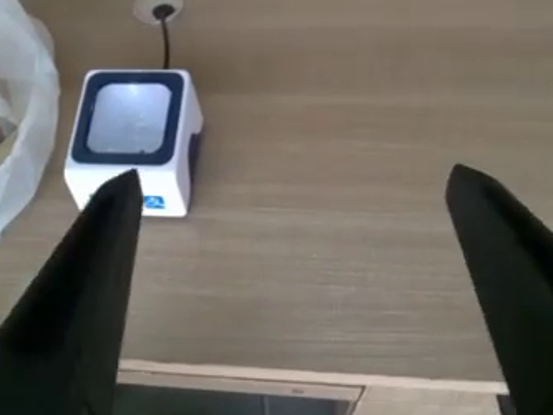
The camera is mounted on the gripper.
the point at x=83, y=17 depth estimate: 58 cm
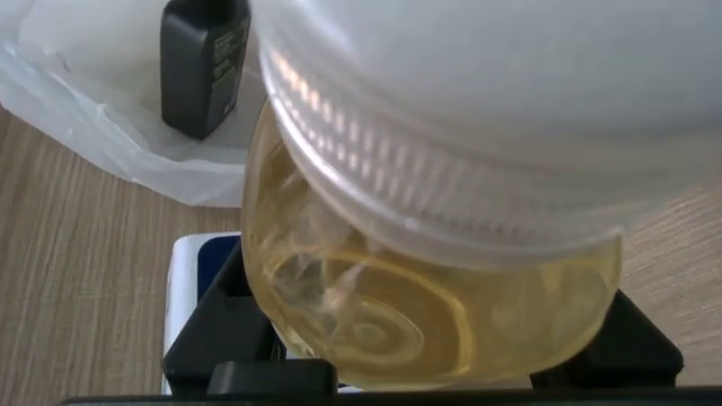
the point at x=82, y=160 depth estimate: 24 cm
